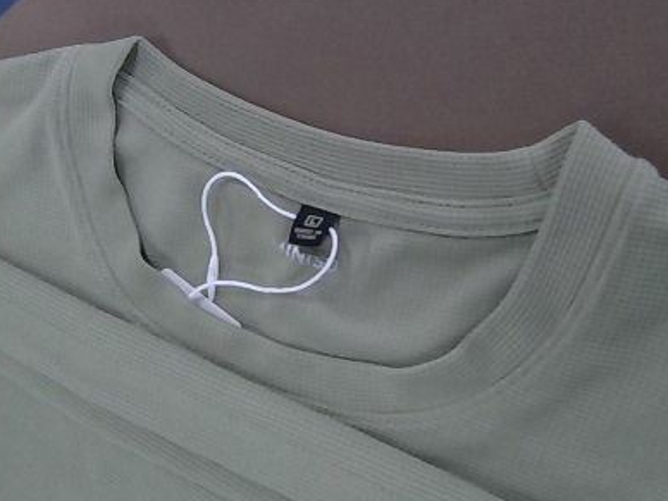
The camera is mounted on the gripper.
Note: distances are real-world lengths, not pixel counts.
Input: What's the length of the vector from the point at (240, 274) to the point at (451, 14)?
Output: approx. 116 millimetres
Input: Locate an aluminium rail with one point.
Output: no aluminium rail in view
